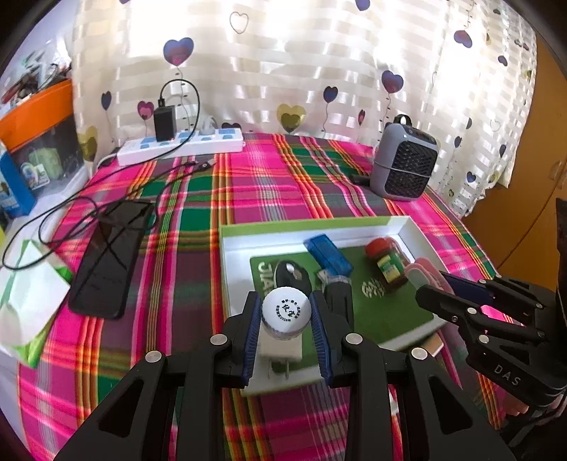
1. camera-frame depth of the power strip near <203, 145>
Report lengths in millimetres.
357 mm
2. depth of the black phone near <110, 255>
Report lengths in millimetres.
182 mm
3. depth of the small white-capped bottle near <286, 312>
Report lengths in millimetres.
109 mm
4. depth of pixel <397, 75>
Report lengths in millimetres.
384 mm
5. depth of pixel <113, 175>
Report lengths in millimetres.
296 mm
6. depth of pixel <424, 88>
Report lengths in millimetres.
375 mm
